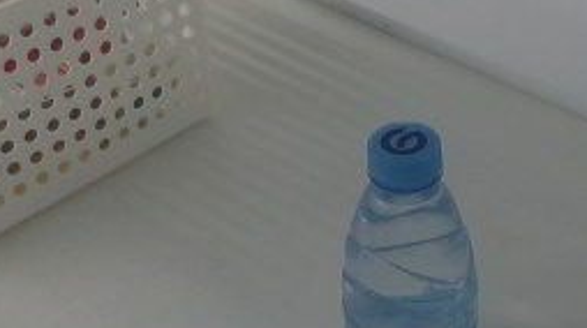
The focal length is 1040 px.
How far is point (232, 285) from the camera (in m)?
0.605
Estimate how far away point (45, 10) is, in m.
0.570
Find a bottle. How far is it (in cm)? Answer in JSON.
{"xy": [407, 250], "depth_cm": 44.0}
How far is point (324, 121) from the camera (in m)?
0.723
